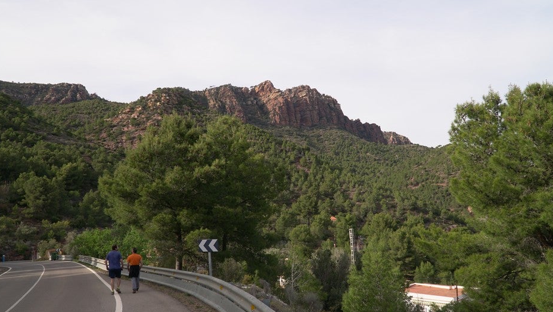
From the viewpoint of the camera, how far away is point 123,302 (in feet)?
31.7

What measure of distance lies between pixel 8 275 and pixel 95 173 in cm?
6025

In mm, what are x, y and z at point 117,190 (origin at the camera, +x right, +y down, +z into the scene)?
(-7971, 1736, 18826)

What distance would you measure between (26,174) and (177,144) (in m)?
57.7

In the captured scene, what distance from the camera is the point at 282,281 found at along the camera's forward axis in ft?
100

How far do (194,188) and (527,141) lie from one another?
563 inches

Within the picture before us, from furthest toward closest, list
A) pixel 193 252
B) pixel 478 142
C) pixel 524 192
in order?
pixel 193 252 → pixel 478 142 → pixel 524 192

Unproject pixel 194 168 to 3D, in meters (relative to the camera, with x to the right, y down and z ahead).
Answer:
(-4.21, 0.65, 19.28)

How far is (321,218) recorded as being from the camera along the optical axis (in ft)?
224

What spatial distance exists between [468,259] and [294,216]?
57.2 metres

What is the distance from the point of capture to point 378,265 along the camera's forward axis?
3012cm

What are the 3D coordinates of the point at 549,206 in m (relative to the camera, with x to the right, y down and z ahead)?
(8.48, 1.58, 11.73)

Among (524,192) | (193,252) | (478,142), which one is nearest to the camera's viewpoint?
(524,192)

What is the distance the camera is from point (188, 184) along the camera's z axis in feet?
60.2

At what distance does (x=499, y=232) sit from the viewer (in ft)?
45.1

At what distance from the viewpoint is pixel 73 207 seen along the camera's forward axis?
2641 inches

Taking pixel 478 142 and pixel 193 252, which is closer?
pixel 478 142

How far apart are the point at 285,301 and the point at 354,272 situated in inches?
598

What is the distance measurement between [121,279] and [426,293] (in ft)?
104

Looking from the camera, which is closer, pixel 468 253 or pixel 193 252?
pixel 468 253

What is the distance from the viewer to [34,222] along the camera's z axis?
60.7m

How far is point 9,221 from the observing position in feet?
178
